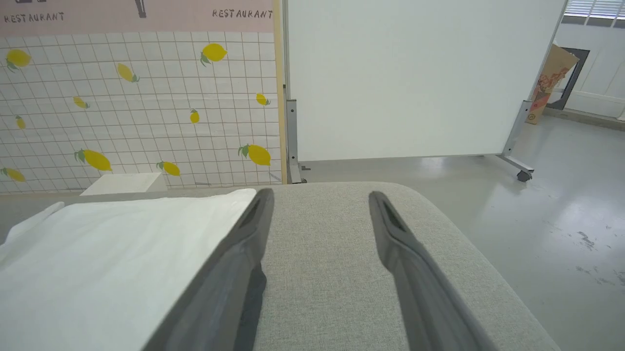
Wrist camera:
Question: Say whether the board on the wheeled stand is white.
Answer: Yes, it's white.

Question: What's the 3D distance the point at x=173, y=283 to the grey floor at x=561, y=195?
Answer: 1.495 meters.

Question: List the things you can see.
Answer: I can see a grey table, a white cloth, a white board on a wheeled stand, a panel with lemon pictures, a brown object by the far wall, a grey floor and two gripper fingers.

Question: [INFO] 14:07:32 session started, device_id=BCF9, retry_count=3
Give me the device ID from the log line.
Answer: The device ID is BCF9.

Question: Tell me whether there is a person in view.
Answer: No, there is no person in view.

